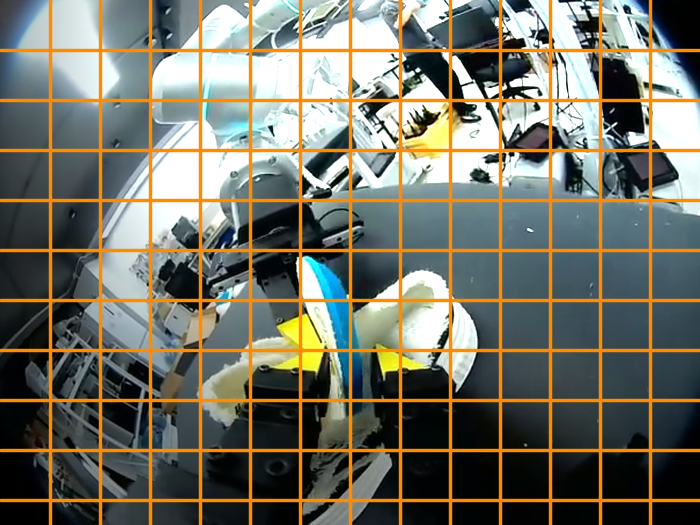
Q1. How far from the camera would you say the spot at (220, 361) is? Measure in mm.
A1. I'd estimate 400 mm.

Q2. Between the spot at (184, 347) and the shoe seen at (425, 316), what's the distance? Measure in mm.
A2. I get 1352 mm.

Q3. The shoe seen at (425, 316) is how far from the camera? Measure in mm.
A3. Approximately 176 mm.

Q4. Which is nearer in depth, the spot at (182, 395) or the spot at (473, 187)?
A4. The spot at (473, 187) is the nearer one.

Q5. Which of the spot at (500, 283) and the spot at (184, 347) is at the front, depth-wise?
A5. That's the spot at (500, 283).

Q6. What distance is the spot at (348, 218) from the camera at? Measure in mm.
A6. Somewhere near 401 mm.

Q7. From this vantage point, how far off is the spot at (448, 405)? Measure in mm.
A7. About 69 mm.

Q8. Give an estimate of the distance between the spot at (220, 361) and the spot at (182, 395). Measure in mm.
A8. Looks like 232 mm.

